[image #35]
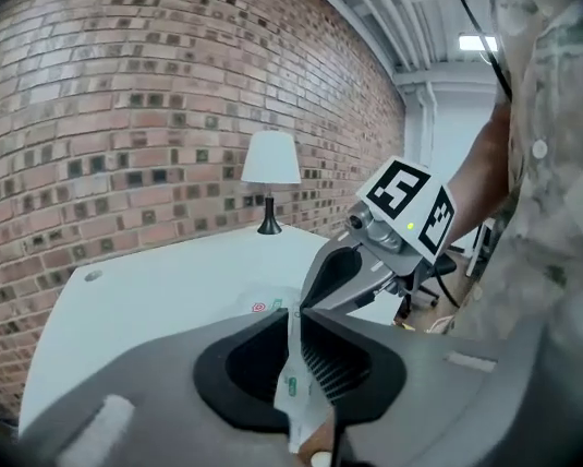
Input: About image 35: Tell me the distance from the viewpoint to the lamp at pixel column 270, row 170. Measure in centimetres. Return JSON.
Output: {"result_cm": 48.1}
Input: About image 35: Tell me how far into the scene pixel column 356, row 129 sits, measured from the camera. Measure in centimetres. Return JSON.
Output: {"result_cm": 107.9}
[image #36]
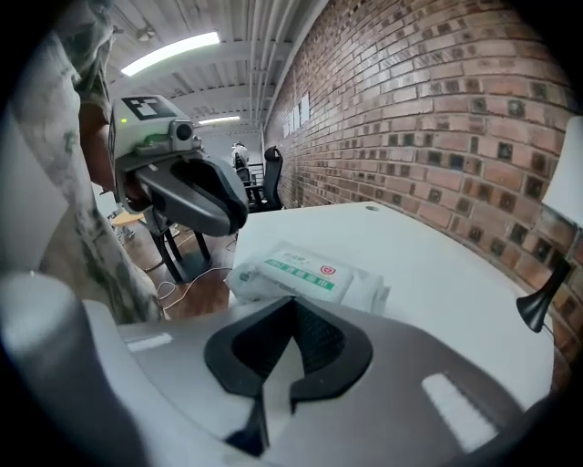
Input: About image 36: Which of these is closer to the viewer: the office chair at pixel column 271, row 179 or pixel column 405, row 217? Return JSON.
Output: {"result": "pixel column 405, row 217"}
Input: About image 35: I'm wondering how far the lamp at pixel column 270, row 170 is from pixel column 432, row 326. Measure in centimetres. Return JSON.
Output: {"result_cm": 166.6}
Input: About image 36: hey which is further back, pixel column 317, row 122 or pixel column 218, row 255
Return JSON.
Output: {"result": "pixel column 218, row 255"}
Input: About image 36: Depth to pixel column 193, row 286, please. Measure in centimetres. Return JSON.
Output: {"result_cm": 105.7}
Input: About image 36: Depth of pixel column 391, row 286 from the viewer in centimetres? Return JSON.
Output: {"result_cm": 18.5}
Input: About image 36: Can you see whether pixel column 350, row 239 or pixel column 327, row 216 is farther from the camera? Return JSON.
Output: {"result": "pixel column 327, row 216"}
